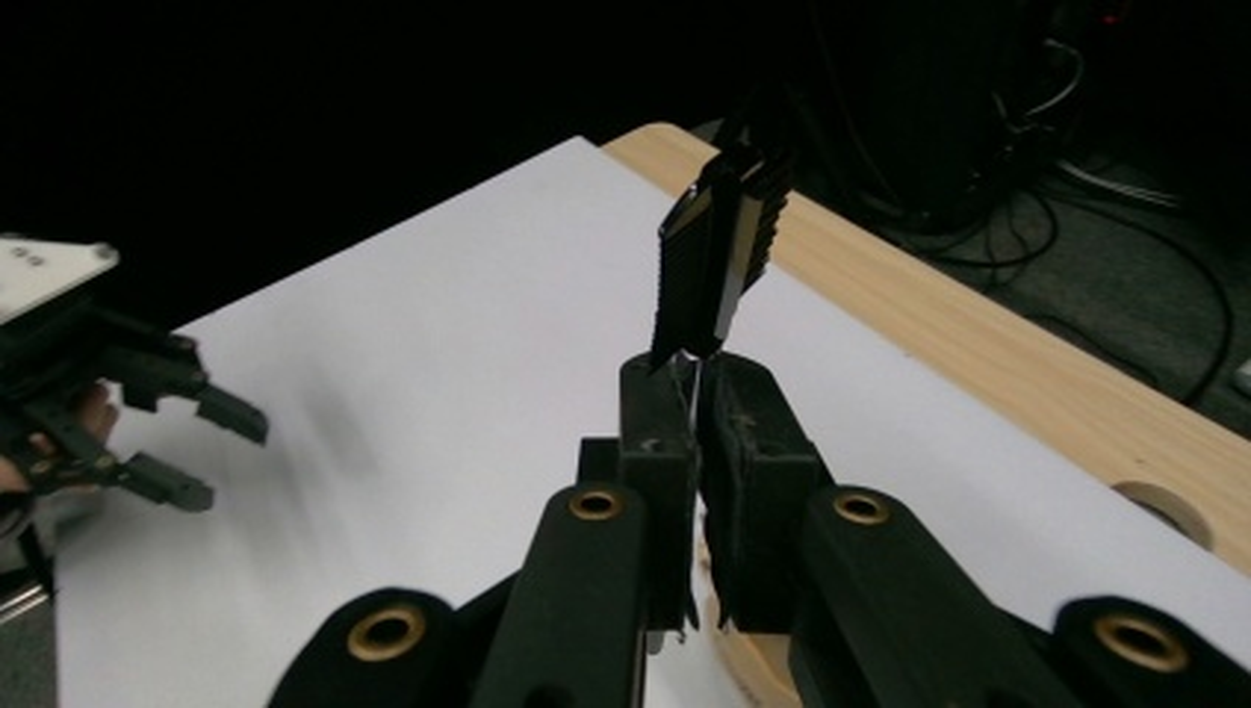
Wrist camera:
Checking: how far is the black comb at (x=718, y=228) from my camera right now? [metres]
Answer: Roughly 0.084 metres from the viewpoint.
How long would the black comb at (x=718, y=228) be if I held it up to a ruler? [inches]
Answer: About 1.2 inches, I think.
